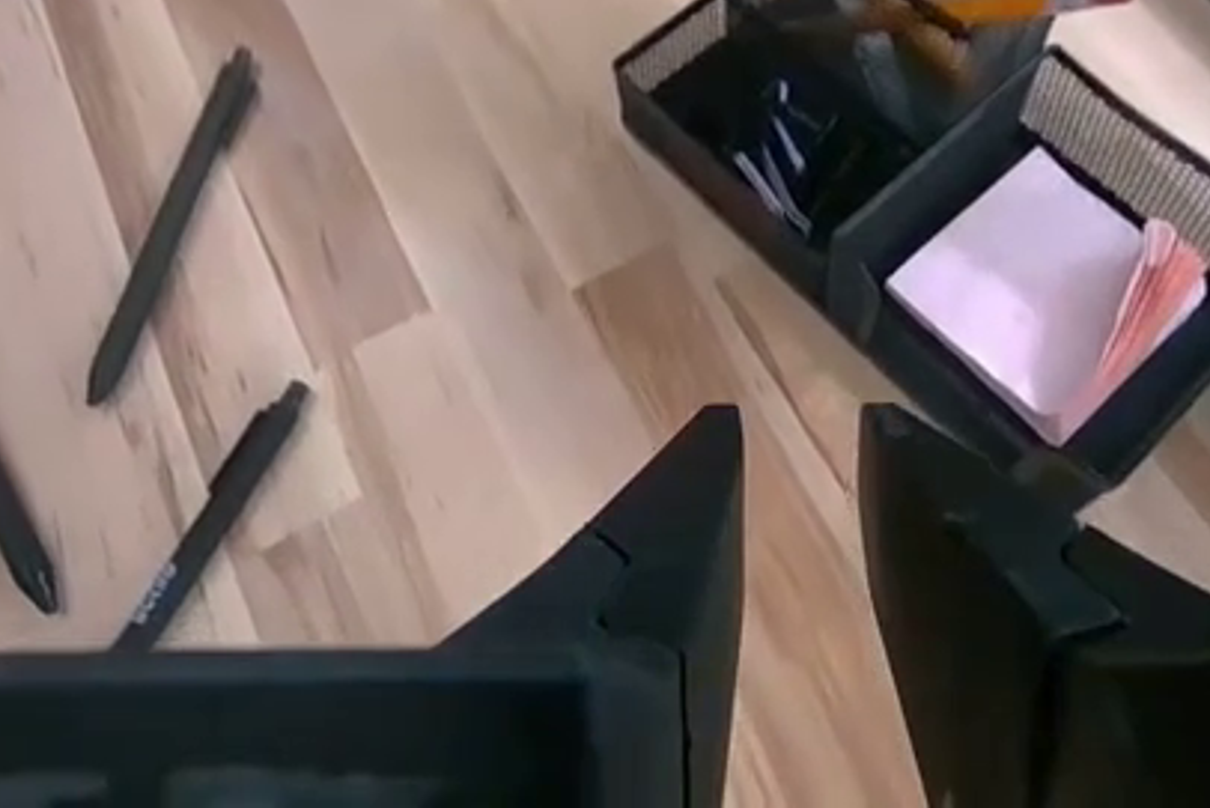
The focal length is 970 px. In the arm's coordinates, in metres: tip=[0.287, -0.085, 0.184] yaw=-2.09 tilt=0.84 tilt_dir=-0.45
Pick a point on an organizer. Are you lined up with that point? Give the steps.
Organizer: at (946, 225)
Spot straight below the gripper: (807, 644)
Offset right in the picture ≈ 0.052 m
Offset up in the picture ≈ 0.135 m
Picture right, in the arm's axes = (cos(yaw), sin(yaw)) = (cos(-2.09), sin(-2.09)) = (-0.496, -0.868)
Picture up, in the arm's axes = (-sin(yaw), cos(yaw)) = (0.868, -0.496)
Move = offset right × picture right + offset up × picture up = 0.052 × (-0.496, -0.868) + 0.135 × (0.868, -0.496) = (0.091, -0.112) m
Goal = tip + move = (0.287, -0.085) + (0.091, -0.112) = (0.378, -0.197) m
Distance to move = √(0.091² + (-0.112)²) = 0.144 m
Lined up (within 0.02 m)? 0.144 ≥ 0.02, so no
